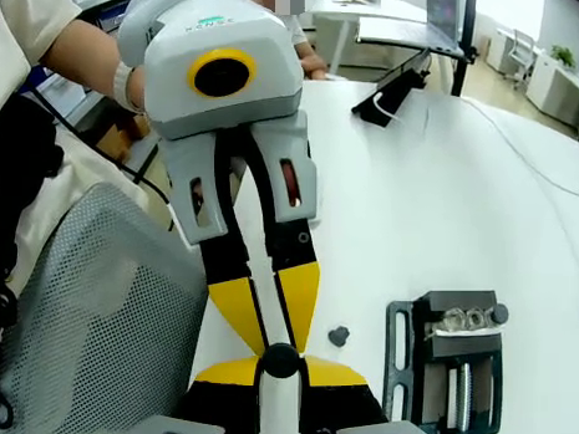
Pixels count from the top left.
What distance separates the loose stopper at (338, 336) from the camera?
Roughly 216 millimetres
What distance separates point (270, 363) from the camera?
Roughly 113 millimetres
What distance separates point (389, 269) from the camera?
Roughly 266 millimetres
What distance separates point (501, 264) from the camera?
Roughly 252 millimetres
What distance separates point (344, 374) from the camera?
Roughly 84 millimetres
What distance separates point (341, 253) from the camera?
Roughly 283 millimetres
